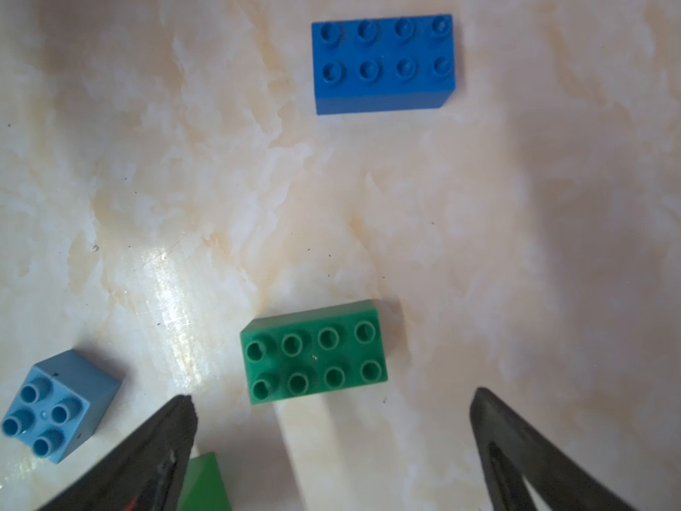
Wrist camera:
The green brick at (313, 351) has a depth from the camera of 13.1 cm.
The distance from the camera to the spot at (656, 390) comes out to 15.5 cm.
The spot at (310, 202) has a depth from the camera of 14.7 cm.
